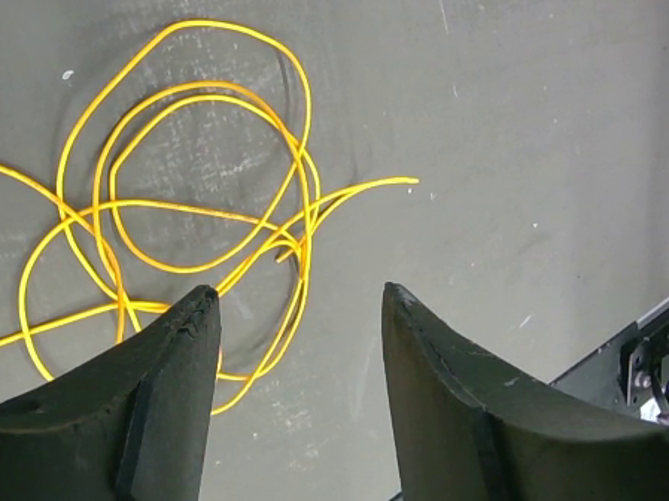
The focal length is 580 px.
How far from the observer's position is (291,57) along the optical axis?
0.743 ft

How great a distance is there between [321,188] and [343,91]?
0.044 m

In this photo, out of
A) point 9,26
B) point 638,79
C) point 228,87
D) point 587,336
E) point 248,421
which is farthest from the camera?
point 587,336

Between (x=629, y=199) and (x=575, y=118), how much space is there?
0.328 feet

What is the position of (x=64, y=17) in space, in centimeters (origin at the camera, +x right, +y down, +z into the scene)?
(-8.8, -7.6, 18.0)

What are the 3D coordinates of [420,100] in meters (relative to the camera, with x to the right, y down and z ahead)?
(0.041, -0.072, 0.281)

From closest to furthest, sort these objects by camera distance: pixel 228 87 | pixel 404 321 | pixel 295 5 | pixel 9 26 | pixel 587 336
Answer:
pixel 404 321, pixel 9 26, pixel 228 87, pixel 295 5, pixel 587 336

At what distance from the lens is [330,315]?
11.36 inches

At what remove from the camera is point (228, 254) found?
228 millimetres

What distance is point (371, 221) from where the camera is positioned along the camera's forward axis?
0.939ft

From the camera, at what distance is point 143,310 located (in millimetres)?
228

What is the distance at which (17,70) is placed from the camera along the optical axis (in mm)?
177

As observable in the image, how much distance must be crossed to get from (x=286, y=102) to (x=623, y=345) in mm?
377

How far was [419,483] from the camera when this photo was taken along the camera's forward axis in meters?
0.103

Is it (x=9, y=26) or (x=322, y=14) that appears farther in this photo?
(x=322, y=14)

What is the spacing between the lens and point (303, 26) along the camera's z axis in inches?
9.14

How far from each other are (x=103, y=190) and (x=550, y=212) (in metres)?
0.274

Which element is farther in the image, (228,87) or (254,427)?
(254,427)

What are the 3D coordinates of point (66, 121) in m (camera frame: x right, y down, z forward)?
(-0.091, -0.044, 0.190)

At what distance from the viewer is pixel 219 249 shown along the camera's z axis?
24.1cm

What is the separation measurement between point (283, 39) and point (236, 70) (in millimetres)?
25

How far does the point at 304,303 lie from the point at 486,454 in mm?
212

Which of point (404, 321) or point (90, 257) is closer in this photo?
point (404, 321)
